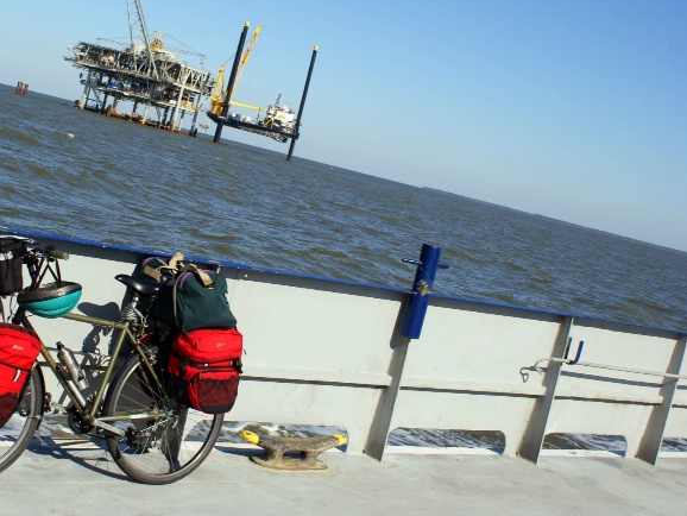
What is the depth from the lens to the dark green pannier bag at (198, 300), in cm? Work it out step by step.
Opposite edges: (150, 315), (234, 316)
True size across the line of sight ≈ 36.3 cm
Size in pixels = √((234 − 150)² + (316 − 315)²) = 84 px
Focal length ≈ 870 px
Depth = focal length × true size ÷ size in pixels = 870 × 36.3 ÷ 84 = 376.0 cm
